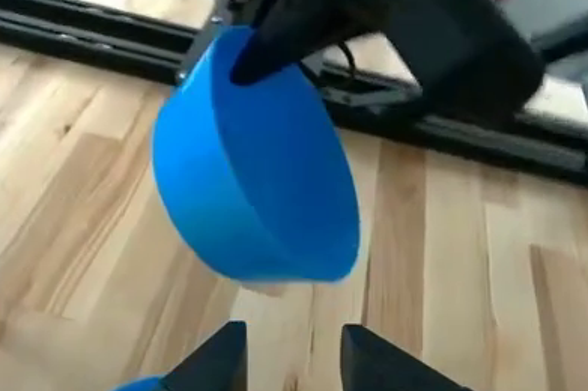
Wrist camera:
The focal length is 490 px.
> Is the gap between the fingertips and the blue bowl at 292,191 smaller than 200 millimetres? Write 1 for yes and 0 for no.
1
